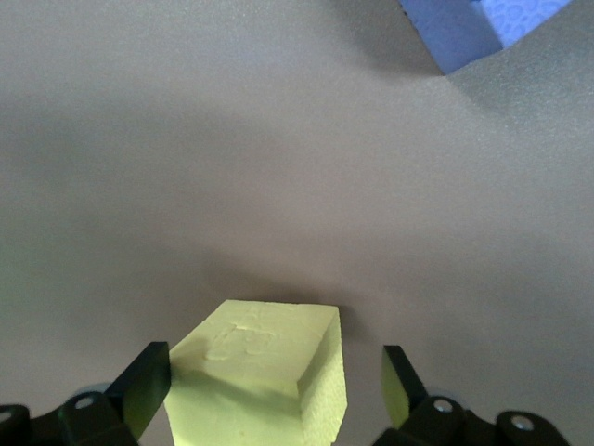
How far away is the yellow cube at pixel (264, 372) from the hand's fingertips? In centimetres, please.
3.0 cm
